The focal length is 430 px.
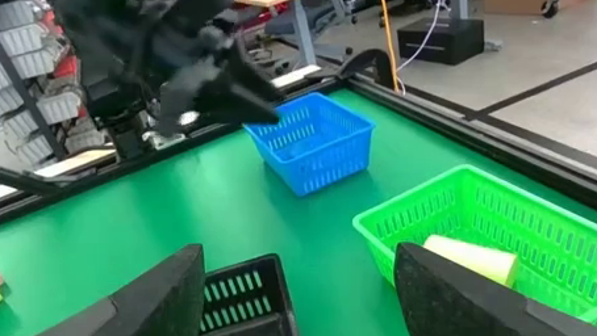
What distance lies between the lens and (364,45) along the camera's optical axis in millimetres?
3200

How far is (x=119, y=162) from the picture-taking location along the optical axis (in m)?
0.626

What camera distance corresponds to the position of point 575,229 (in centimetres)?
28.6

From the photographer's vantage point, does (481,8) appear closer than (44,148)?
No

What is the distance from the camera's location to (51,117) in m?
2.318

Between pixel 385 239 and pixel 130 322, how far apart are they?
0.295 metres

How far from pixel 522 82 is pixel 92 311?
8.589 feet

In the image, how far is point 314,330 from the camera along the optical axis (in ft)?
1.045

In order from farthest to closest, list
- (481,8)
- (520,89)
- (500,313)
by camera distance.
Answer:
(481,8) → (520,89) → (500,313)

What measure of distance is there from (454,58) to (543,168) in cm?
252.4

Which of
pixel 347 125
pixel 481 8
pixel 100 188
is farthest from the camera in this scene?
pixel 481 8

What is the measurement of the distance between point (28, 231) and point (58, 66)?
89.79 inches

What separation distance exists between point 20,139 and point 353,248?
242.2 cm

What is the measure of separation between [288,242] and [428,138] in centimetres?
22.0

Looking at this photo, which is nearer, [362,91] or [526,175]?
[526,175]

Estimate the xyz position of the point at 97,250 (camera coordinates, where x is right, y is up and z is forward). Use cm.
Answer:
(-23.4, -9.5, 46.9)

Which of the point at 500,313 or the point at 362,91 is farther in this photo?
the point at 362,91

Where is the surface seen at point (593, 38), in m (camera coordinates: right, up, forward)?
(1.650, 0.726, 2.578)

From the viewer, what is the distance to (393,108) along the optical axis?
598 mm

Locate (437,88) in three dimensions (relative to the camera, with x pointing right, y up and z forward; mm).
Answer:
(781, 451, 2526)

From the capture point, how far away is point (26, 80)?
221.3 centimetres

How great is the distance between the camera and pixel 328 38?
3532 mm

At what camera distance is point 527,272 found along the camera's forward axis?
320 millimetres
